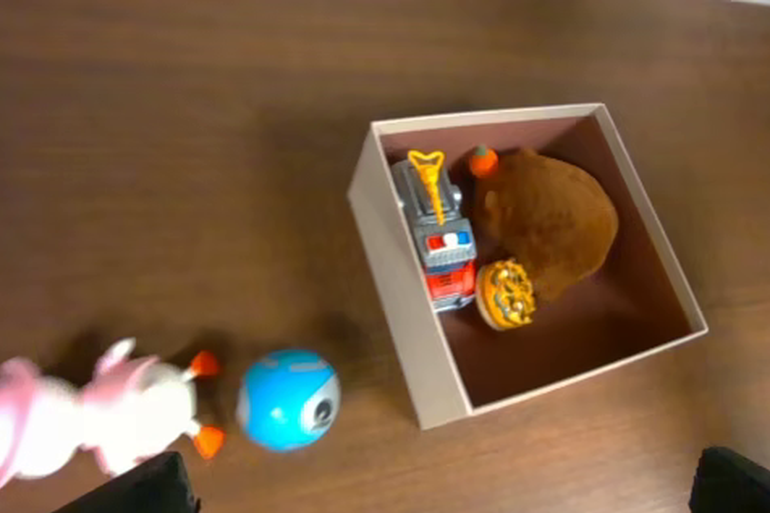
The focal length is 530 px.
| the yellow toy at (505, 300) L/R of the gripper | right |
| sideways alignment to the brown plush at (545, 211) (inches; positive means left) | -3 |
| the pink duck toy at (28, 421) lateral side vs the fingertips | left |
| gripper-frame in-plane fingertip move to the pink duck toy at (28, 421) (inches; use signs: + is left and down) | [8, 4] |
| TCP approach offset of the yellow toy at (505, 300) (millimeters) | 268 |
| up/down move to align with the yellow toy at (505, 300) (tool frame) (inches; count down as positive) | 4 |
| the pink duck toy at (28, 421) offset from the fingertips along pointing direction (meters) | 0.13 |
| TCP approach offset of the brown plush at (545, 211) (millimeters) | 294 |
